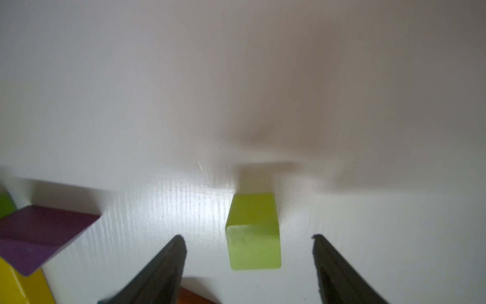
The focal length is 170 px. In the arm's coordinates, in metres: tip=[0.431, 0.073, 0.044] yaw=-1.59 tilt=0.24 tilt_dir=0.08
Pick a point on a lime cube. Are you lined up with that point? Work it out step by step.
Lime cube: pixel (254, 231)
Spot straight below the gripper: (247, 242)
Gap right in the image ~ 0.004 m
Gap up in the image ~ 0.006 m
Image right, in the arm's axes = (cos(yaw), sin(yaw)) = (cos(-1.59), sin(-1.59)) = (-0.019, -1.000)
Image up, in the arm's axes = (-sin(yaw), cos(yaw)) = (1.000, -0.019)
Move = gap right * image right + gap up * image up = 0.004 * (-0.019, -1.000) + 0.006 * (1.000, -0.019) = (0.006, -0.004) m
Target = tip + move = (0.431, 0.073) + (0.006, -0.004) = (0.437, 0.069) m
Length of the move = sqrt(0.006**2 + (-0.004)**2) = 0.007 m
Lined up (within 0.02 m)? 0.007 < 0.02, so yes
